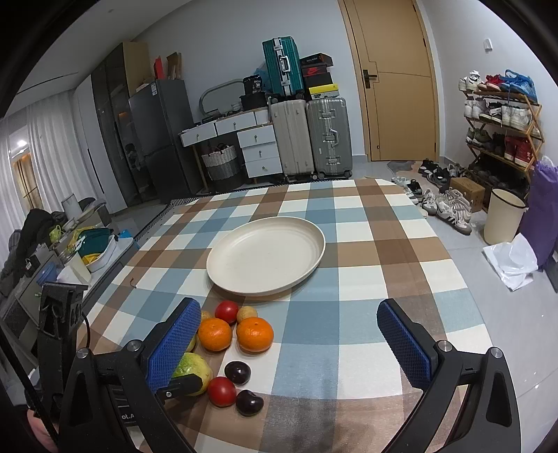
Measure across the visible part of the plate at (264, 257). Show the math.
Actual span ≈ 19.5 cm
Edge pixels: (207, 270), (325, 242)
Span in the image = √((325 − 207)² + (270 − 242)²) = 121 px
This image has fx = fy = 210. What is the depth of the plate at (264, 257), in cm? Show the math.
Depth = focal length × actual span / span in the image = 210 × 19.5 / 121 = 33.8 cm
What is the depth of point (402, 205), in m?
0.440
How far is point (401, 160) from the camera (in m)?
2.114
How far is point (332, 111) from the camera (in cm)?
152.4
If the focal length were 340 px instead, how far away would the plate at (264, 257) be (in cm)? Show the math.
Depth = focal length × actual span / span in the image = 340 × 19.5 / 121 = 54.8 cm
